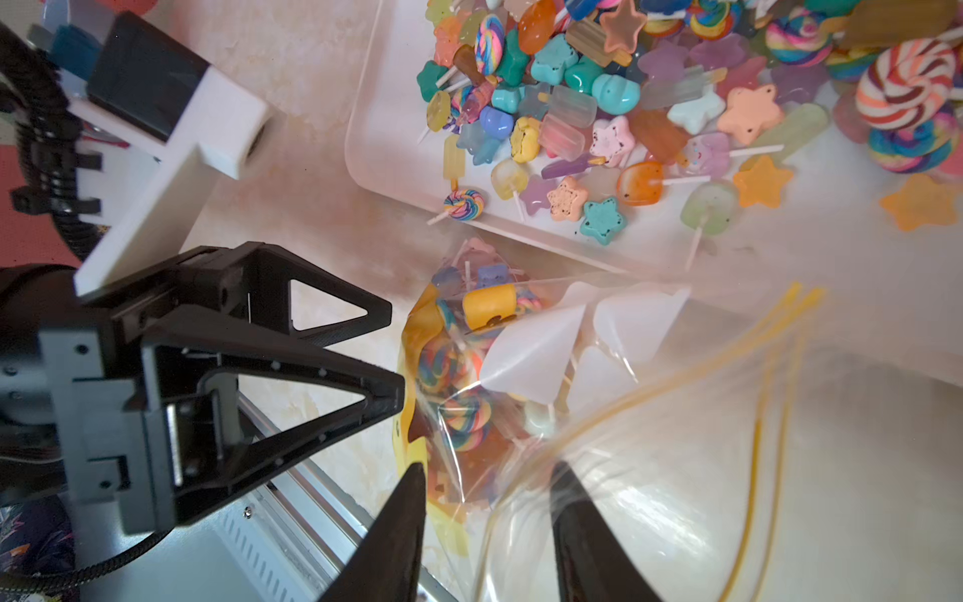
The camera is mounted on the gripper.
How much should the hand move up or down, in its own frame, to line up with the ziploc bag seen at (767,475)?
5.4 cm down
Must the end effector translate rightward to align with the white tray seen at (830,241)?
yes
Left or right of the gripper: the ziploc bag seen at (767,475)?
right
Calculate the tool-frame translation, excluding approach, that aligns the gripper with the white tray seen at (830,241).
15.0 cm to the right and 4.0 cm up
